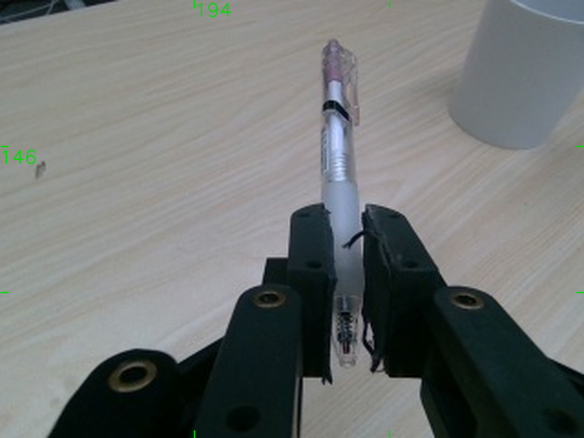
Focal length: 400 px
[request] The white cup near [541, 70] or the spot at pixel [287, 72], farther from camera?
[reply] The spot at pixel [287, 72] is farther.
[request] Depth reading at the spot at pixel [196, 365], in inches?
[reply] Roughly 2.7 in.
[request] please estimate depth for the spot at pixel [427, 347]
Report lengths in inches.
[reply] Roughly 3.1 in.
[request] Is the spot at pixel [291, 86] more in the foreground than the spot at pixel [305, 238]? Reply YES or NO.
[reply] NO
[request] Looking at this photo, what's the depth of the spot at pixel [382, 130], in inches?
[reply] The depth is 11.9 in.
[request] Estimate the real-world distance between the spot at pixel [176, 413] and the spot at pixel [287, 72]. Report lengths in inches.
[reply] It comes to 13.0 in.
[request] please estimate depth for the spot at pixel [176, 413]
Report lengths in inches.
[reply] 2.4 in or so.
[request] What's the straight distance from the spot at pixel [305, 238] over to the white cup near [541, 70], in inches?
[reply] Somewhere around 9.4 in.
